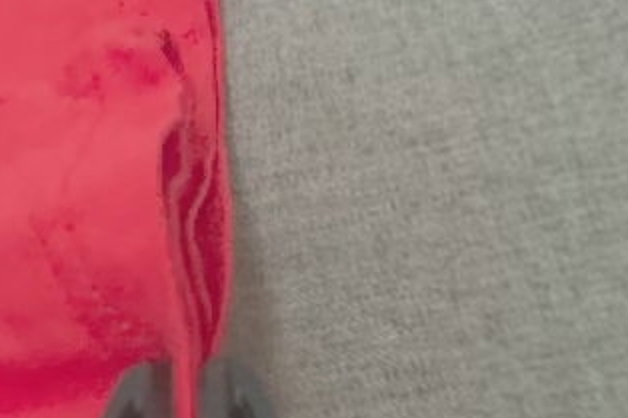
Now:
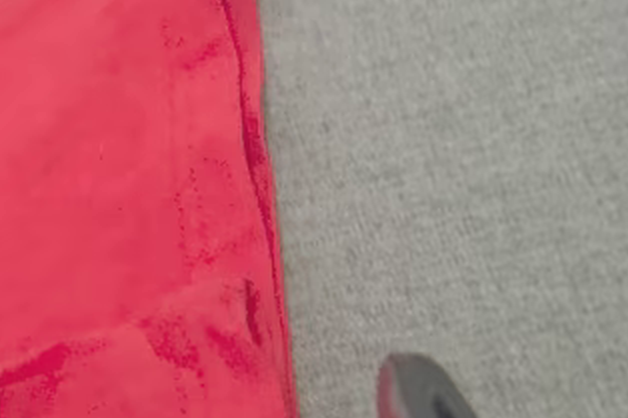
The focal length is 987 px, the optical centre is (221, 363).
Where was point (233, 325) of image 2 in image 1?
moved
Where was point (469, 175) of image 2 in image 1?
[533, 140]
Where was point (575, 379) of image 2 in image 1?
out of view
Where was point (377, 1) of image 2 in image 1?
out of view
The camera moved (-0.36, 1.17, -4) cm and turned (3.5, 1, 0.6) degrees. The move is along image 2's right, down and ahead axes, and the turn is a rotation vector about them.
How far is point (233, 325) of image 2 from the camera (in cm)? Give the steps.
Match in image 1: it moved, so can't triangulate
Depth by eye ≈ 17.5 cm
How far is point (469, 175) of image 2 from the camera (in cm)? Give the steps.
Match in image 1: (533, 140)
Lens distortion: small
Corrected for the turn = (533, 140) rotated by (-3.5, -1, -0.6) degrees = (509, 200)
Shift in x = 509 − 469 = 40 px
Pixels from centre = 509 − 221 = 288 px
Depth = (focal length × move right − pixels from centre × move ahead) ÷ shift = (987 × (-0.36) − 288 × (-4)) ÷ 40 = (-355.32 − (-1152)) ÷ 40 = 796.68 ÷ 40 = 19.9 cm
